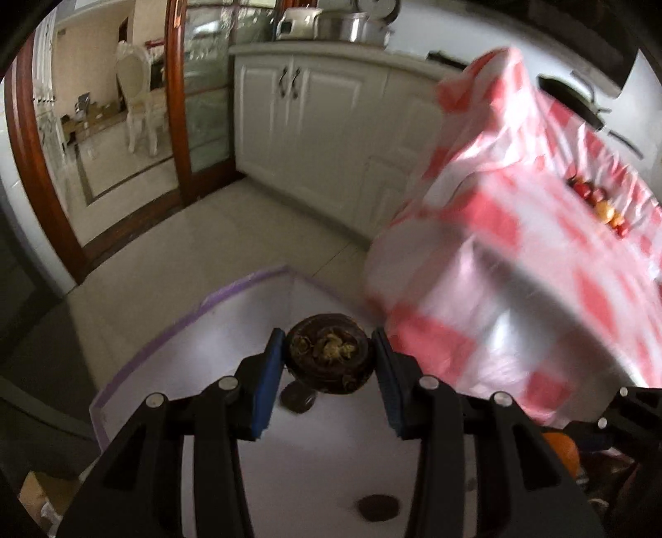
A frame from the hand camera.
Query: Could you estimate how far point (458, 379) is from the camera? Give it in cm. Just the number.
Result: 11
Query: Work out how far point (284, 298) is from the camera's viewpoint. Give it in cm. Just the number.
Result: 26
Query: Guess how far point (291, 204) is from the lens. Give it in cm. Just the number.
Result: 125
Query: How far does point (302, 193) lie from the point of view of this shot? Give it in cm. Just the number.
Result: 109
